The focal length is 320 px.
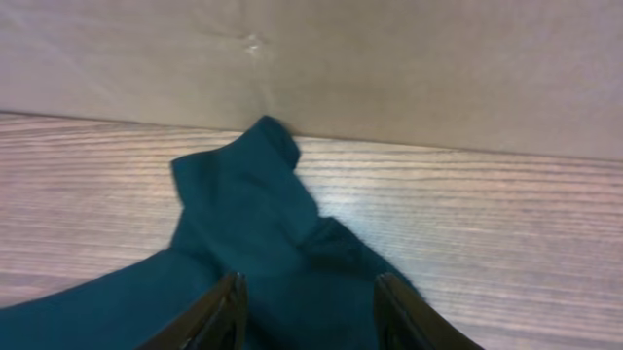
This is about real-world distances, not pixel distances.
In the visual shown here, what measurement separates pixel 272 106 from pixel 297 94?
0.03 metres

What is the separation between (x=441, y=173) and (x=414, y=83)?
0.12 metres

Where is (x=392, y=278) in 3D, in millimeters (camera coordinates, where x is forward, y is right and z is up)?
(86, 23, -29)

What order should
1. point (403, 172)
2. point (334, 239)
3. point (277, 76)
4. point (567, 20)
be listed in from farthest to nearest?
point (403, 172), point (334, 239), point (277, 76), point (567, 20)

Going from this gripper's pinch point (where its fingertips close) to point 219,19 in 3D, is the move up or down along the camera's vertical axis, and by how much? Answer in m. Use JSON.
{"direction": "up", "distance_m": 0.127}

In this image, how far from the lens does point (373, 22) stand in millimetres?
181

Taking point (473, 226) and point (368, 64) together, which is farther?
point (473, 226)

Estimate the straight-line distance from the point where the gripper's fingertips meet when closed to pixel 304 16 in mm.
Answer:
151

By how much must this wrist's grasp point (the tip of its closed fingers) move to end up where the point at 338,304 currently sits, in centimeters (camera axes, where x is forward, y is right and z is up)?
(17.4, 2.5, -7.7)

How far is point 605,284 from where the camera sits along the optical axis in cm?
28.0

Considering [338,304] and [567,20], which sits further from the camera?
[338,304]

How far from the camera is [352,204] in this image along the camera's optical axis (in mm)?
308

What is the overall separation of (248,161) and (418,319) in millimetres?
262

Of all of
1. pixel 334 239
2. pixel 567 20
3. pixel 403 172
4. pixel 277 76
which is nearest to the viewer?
pixel 567 20

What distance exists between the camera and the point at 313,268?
0.932 ft

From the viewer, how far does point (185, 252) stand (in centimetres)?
29.2

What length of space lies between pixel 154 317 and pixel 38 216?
6.38 inches

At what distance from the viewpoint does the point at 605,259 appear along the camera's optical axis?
28.7cm

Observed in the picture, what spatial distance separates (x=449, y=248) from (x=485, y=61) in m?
0.17

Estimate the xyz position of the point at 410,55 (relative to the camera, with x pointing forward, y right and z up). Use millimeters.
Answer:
(205, 66, 77)

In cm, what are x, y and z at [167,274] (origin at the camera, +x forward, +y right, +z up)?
(28.3, -12.7, -9.1)

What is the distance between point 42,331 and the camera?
0.27m

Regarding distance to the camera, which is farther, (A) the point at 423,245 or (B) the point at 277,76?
(A) the point at 423,245

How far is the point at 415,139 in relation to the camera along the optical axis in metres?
0.32

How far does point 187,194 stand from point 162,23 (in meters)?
0.16

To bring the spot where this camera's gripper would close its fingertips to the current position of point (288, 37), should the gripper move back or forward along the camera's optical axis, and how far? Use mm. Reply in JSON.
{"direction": "forward", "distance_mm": 102}

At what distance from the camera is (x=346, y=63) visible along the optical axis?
217mm
